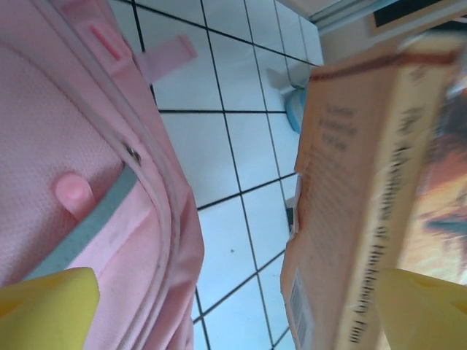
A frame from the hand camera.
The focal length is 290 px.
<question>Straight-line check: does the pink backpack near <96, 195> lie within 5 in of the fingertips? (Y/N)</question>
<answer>Y.</answer>
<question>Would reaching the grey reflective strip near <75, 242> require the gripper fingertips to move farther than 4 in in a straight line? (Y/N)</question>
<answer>N.</answer>
